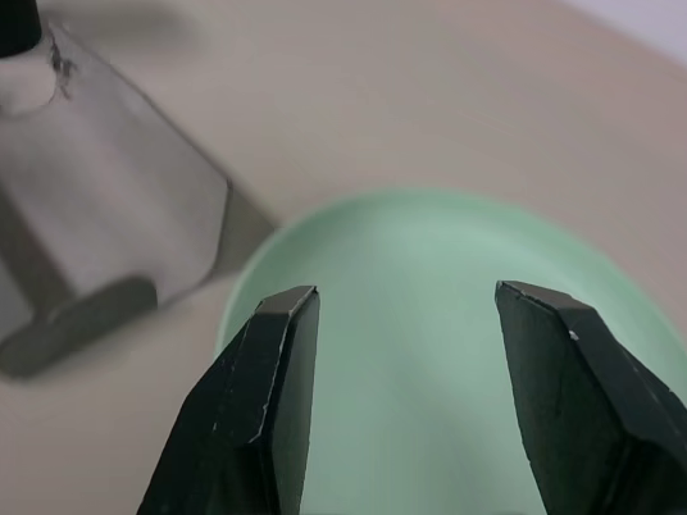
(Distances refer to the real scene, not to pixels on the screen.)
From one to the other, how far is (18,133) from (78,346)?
12.8 cm

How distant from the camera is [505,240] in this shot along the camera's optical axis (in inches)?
9.95

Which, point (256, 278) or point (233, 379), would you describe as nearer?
point (233, 379)

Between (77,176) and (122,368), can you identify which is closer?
(122,368)

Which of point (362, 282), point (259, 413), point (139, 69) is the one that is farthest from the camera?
point (139, 69)

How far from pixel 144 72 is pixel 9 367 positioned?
19.5 centimetres

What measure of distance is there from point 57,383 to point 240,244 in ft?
0.291

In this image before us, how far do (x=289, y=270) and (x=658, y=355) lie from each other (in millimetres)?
173

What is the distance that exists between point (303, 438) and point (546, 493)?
0.126 ft

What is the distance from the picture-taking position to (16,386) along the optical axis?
17.3cm

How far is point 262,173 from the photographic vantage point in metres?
0.259

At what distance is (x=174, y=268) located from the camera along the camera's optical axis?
0.211 m

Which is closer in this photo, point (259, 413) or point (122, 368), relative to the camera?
point (259, 413)

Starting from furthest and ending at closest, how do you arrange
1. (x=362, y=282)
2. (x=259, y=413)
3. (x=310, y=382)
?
(x=362, y=282) > (x=310, y=382) > (x=259, y=413)

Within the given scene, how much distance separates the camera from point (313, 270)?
0.706 feet

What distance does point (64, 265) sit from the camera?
20.3cm

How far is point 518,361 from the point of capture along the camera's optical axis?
8.9 centimetres

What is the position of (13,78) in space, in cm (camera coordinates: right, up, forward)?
(-17.9, 9.7, 27.2)

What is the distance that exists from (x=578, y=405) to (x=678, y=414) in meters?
0.012

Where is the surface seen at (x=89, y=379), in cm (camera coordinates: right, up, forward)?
(-8.9, -4.3, 17.8)

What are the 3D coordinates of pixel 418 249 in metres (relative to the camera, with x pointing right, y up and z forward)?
(0.036, 0.004, 0.241)

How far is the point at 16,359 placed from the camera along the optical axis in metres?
0.166

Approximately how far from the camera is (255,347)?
74 millimetres
